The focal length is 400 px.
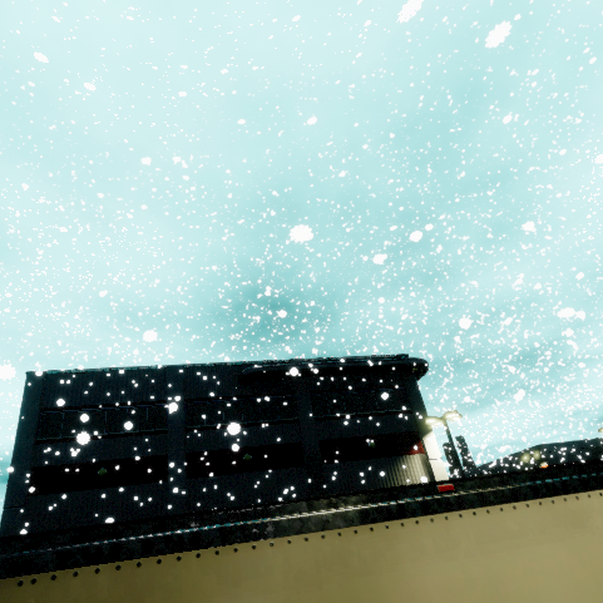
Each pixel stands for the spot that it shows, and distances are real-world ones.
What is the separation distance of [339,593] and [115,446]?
74.8ft

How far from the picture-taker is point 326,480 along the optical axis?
23.1 meters

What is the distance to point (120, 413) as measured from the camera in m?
22.7

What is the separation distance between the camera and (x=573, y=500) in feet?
10.6

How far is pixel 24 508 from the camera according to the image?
18.6 metres

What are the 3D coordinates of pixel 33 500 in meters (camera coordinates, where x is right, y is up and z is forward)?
(-13.87, -10.53, 18.97)

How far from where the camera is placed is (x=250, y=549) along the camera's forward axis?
8.12ft

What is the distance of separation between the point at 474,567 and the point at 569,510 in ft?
3.32

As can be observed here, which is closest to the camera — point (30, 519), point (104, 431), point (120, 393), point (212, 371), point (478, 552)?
point (478, 552)

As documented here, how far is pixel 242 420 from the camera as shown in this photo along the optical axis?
24.1m

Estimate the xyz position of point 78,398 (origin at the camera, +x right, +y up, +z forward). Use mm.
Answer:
(-13245, -6018, 22478)

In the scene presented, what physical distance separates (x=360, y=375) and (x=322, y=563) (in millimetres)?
25890

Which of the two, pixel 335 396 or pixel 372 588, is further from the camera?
pixel 335 396

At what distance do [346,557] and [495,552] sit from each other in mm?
1135

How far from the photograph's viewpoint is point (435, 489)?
3046 mm

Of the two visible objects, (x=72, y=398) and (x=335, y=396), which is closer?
(x=72, y=398)

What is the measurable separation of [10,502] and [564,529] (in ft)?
80.0

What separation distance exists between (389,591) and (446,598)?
0.41 m

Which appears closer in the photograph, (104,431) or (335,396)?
(104,431)

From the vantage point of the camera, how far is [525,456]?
159 ft

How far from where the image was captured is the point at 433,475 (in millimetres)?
24698

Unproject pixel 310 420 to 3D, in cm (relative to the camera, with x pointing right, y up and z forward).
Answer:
(48, -791, 2483)

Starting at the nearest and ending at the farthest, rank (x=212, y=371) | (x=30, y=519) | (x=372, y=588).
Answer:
1. (x=372, y=588)
2. (x=30, y=519)
3. (x=212, y=371)
